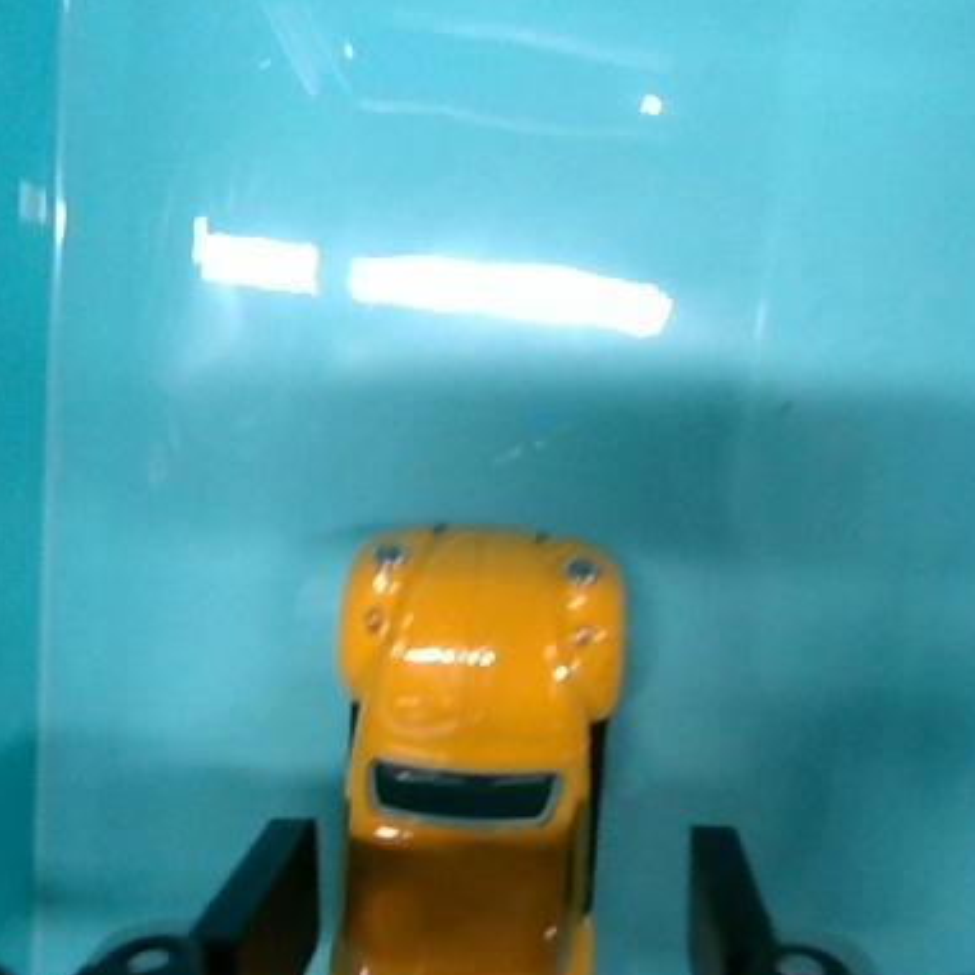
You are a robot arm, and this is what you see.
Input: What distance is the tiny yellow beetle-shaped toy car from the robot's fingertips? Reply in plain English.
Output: It's 0.022 meters.
